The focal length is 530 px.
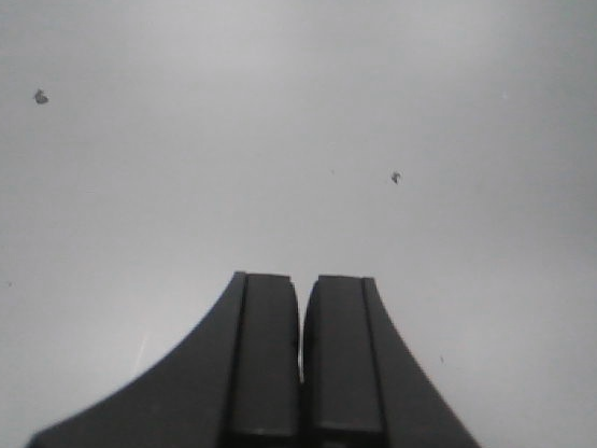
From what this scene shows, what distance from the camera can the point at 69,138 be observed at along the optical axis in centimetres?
114.3

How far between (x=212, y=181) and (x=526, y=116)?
776 mm

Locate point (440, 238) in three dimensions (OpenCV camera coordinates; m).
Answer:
(0.283, 0.029, 1.071)

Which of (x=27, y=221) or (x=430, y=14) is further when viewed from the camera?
(x=430, y=14)

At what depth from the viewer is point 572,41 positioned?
4.598 ft

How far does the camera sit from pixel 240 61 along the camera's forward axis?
1.272 metres

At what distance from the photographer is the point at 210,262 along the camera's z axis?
3.364 feet

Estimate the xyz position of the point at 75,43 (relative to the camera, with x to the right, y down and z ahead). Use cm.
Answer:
(-53.1, -43.0, 124.6)

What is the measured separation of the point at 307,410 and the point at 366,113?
121.5 centimetres

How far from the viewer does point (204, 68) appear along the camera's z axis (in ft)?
4.115

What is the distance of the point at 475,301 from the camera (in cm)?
92.6

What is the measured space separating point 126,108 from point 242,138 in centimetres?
27.4

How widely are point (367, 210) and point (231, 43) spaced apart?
545mm

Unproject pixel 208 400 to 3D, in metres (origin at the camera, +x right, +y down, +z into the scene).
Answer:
(-0.012, 0.023, 0.072)

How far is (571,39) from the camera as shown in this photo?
4.607ft

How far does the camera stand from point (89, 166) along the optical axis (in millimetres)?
1118

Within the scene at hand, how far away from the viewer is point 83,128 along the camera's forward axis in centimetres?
115.8

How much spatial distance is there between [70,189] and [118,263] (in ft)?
0.742

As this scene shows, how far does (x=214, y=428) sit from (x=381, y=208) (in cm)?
107.8
